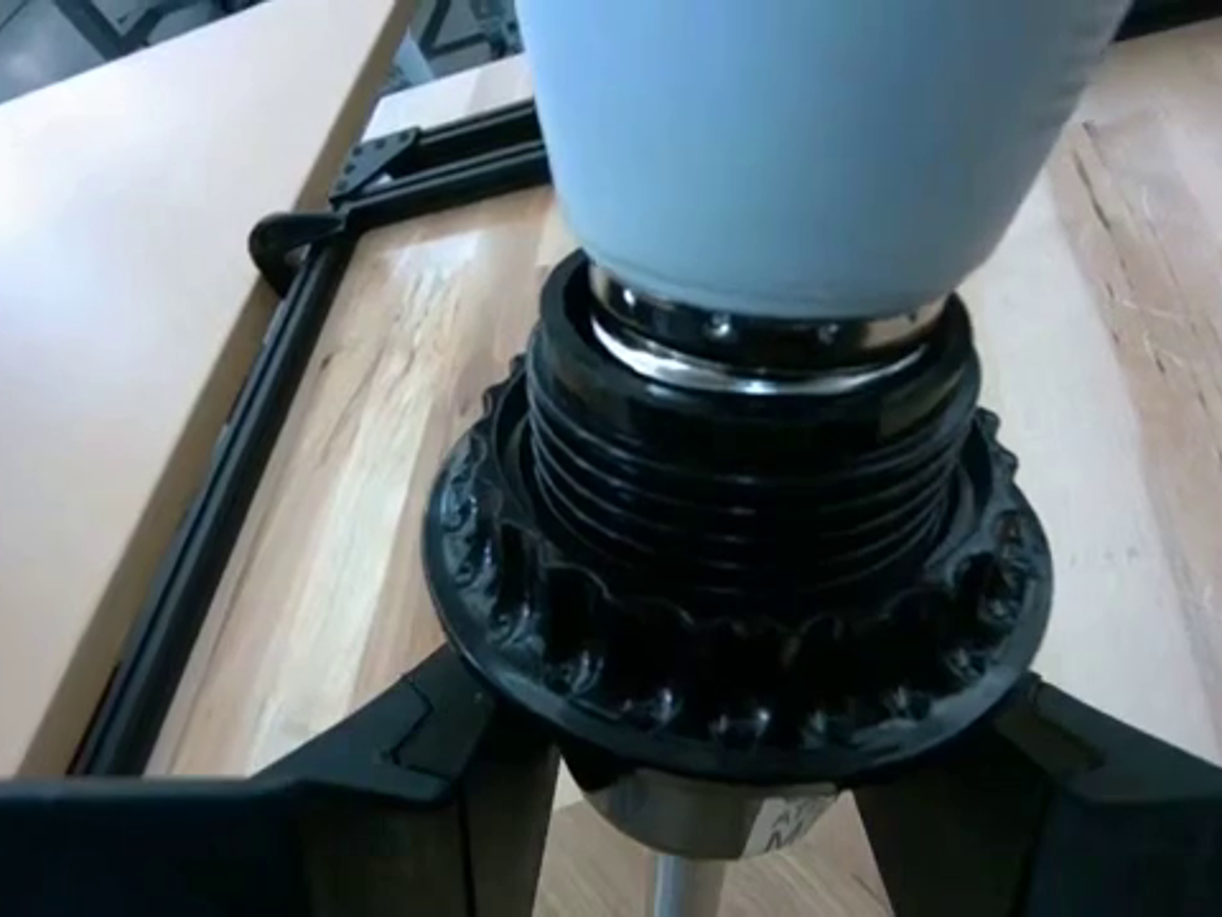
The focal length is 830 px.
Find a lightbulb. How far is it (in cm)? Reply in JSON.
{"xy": [803, 128], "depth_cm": 4.6}
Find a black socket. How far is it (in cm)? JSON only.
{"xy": [747, 574], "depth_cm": 6.1}
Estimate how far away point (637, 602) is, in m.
0.062
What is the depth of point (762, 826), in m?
0.075
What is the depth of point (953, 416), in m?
0.061
